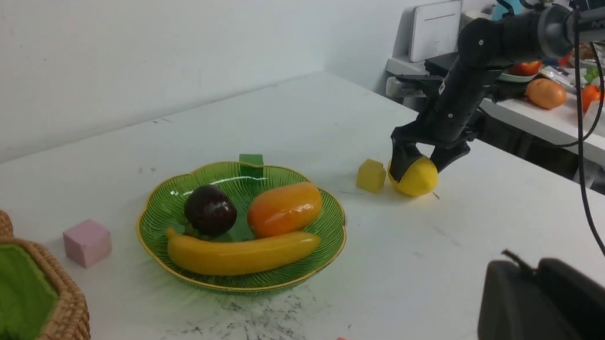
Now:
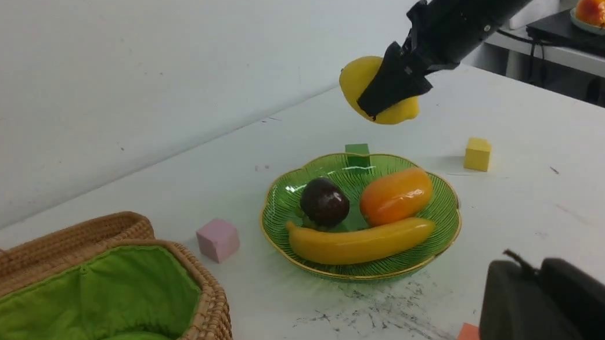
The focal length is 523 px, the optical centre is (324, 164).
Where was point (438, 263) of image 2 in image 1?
[319, 277]
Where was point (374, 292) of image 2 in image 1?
[252, 304]
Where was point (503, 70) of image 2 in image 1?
[401, 99]
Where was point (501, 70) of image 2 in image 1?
[399, 98]
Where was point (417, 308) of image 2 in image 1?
[294, 322]
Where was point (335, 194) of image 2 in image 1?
[222, 203]
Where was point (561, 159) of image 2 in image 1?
[444, 186]
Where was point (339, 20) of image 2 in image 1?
[246, 29]
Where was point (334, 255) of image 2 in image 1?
[214, 265]
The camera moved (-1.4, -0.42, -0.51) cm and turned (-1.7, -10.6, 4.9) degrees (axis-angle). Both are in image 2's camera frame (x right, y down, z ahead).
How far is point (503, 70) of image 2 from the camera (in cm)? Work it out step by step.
Same point in image 1: (401, 99)
Lens distortion: small
Without the rotation = (401, 99) rotated by (1.7, 10.6, -4.9) degrees = (497, 69)
Disparity in x = 497 - 503 = -6 px, too small to triangulate
Depth ≈ 143.2 cm
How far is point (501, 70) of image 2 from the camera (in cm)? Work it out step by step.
Same point in image 1: (399, 98)
Lens distortion: small
Without the rotation = (399, 98) rotated by (1.7, 10.6, -4.9) degrees = (495, 68)
Disparity in x = 495 - 501 = -6 px, too small to triangulate
Depth ≈ 143.0 cm
